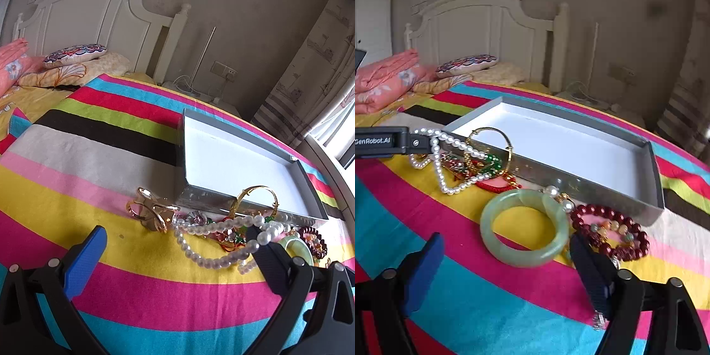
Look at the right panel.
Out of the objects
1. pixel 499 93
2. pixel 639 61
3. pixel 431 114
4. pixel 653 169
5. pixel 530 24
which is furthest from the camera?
pixel 530 24

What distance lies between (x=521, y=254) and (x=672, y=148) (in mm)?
437

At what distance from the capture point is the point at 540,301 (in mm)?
127

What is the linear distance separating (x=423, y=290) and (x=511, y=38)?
1.34m

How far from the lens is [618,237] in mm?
181

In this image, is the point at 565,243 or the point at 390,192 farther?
the point at 390,192

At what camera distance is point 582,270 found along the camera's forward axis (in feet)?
0.29

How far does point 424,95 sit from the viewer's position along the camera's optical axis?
0.93 meters

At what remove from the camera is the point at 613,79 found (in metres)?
0.96

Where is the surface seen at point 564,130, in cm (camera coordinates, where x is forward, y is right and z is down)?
(33.2, 5.7, -8.1)

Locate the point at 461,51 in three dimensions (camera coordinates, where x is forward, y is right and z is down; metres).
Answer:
(1.182, -0.503, -0.975)

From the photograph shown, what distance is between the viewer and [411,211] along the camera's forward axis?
171 mm

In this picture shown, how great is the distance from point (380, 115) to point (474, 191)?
936 mm

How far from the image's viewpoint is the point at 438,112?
358 millimetres

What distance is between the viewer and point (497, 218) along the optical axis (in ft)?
0.60

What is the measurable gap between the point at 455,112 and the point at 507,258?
0.33m

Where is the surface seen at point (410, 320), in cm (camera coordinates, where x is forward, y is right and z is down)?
(9.4, -8.8, 10.9)

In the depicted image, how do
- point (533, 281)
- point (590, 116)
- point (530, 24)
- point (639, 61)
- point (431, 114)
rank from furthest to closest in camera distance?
point (530, 24)
point (639, 61)
point (590, 116)
point (431, 114)
point (533, 281)

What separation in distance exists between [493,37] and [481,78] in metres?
0.46

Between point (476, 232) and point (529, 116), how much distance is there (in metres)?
0.26

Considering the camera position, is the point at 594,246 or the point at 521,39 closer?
the point at 594,246

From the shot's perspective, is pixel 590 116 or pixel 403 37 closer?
pixel 590 116

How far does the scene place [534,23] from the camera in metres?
0.90
